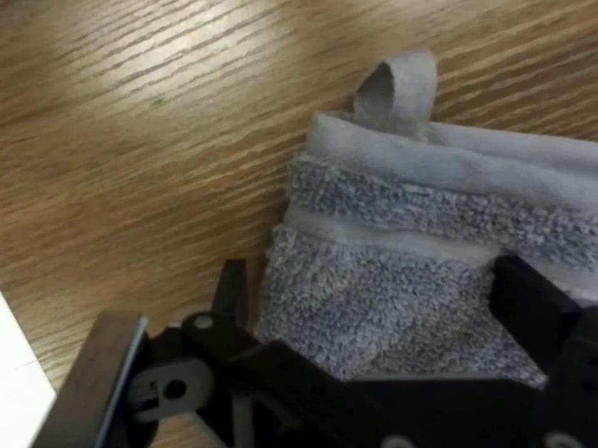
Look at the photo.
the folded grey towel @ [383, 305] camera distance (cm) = 15.4
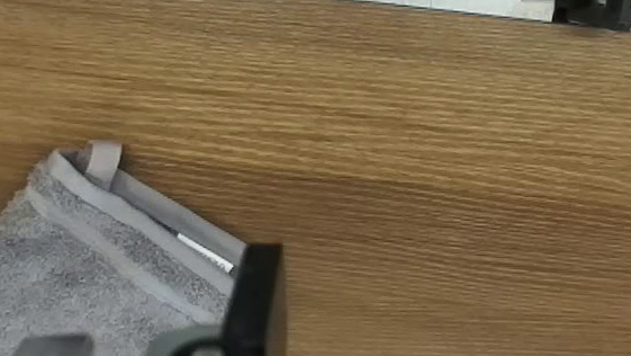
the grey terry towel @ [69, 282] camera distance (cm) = 50.7
